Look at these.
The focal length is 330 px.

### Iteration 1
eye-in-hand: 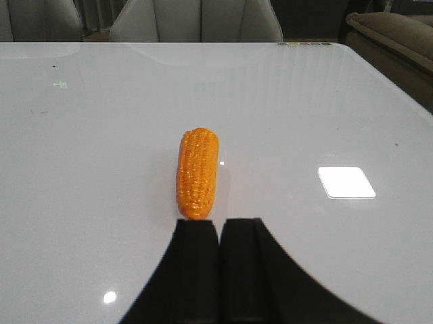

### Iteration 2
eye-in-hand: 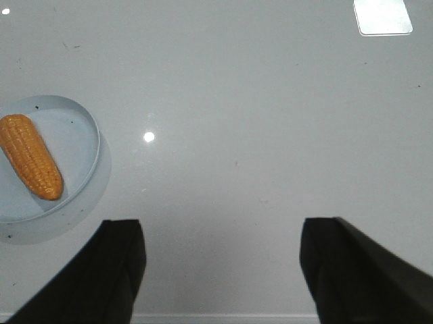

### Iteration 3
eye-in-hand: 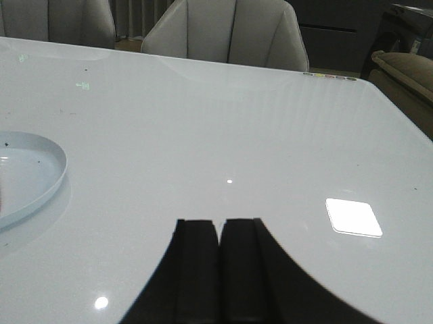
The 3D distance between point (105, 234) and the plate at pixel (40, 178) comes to 12 centimeters.
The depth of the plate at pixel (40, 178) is 39 centimeters.
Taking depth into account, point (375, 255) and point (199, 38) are 83 centimeters apart.
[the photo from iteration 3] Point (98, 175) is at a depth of 40 centimeters.
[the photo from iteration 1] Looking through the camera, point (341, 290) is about 27 centimeters away.
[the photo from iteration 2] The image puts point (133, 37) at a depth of 54 centimeters.
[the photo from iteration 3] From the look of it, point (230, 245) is 10 centimeters from the camera.
